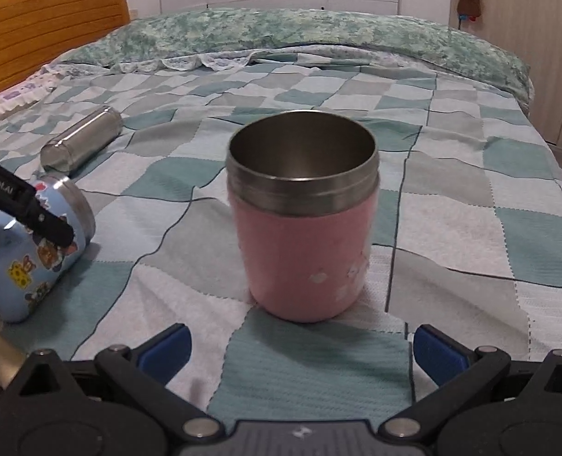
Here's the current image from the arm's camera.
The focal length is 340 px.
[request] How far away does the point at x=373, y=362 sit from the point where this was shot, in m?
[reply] ~0.16 m
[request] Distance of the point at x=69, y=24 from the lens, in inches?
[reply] ~53 in
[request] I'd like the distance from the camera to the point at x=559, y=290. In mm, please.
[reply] ~184 mm
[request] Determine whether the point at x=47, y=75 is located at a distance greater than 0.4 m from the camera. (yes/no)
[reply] yes
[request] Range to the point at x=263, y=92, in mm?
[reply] ~652 mm
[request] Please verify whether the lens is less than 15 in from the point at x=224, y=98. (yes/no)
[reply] no
